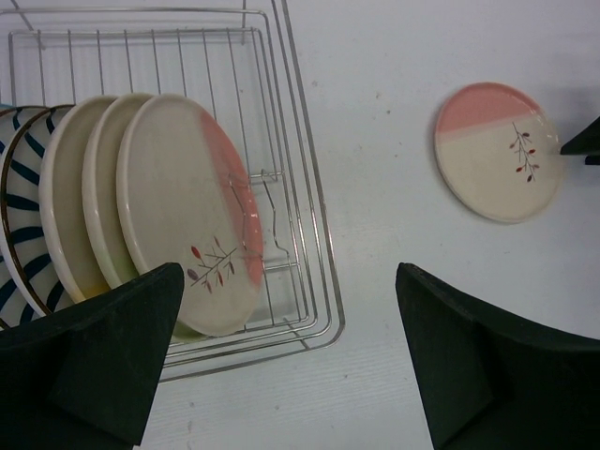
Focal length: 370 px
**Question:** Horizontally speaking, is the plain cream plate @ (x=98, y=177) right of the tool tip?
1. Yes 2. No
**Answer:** 2. No

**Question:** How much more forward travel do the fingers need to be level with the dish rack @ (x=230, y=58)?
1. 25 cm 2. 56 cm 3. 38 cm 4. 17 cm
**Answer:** 3. 38 cm

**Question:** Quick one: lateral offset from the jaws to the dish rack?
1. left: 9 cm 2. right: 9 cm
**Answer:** 1. left: 9 cm

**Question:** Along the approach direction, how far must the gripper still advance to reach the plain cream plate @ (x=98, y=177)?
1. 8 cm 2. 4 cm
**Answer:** 1. 8 cm

